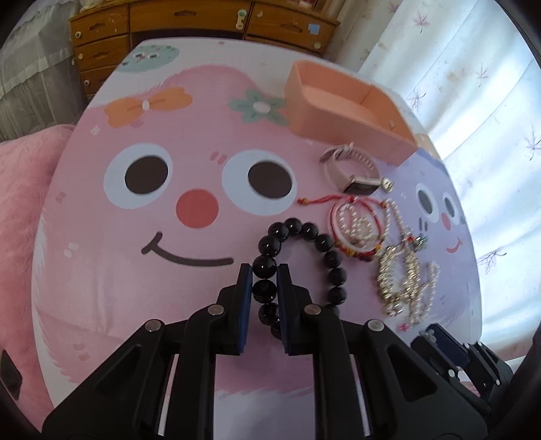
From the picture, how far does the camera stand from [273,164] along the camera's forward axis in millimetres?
198

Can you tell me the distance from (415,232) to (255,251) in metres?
0.209

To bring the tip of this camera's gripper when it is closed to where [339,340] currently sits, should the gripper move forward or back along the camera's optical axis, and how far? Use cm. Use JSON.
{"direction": "back", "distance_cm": 7.3}

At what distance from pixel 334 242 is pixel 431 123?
0.477 m

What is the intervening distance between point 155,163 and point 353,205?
199mm

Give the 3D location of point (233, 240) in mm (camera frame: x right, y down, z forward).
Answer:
(-25, 21, 158)

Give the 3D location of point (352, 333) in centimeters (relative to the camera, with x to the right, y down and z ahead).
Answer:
(3.4, 4.8, 6.7)

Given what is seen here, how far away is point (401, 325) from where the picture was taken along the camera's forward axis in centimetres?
16.0

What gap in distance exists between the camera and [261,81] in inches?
10.20

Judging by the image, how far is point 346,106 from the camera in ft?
0.935

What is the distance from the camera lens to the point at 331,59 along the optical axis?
65.6 centimetres

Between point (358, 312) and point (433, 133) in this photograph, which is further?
point (433, 133)

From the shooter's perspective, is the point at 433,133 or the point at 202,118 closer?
the point at 202,118

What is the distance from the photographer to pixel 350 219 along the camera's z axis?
0.637ft

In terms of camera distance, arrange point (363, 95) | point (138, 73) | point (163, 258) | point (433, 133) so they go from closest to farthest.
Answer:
point (163, 258), point (138, 73), point (363, 95), point (433, 133)

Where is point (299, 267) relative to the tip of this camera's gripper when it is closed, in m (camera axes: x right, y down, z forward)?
(0.028, 0.010, 0.031)

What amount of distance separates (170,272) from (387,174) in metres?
0.276

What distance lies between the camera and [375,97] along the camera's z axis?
0.280m

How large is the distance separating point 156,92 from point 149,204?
160mm

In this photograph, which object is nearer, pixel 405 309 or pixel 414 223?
pixel 405 309

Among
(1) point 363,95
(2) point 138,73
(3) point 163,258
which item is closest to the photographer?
(3) point 163,258

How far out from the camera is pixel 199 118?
200 millimetres

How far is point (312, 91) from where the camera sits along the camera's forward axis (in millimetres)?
275

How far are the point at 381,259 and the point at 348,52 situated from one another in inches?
28.89

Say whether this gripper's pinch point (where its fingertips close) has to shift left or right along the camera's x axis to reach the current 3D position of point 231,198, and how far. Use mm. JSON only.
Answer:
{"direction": "left", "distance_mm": 28}

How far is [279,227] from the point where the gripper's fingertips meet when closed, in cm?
3.2

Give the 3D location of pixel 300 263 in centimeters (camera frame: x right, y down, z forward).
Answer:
(2.9, 4.1, 16.3)
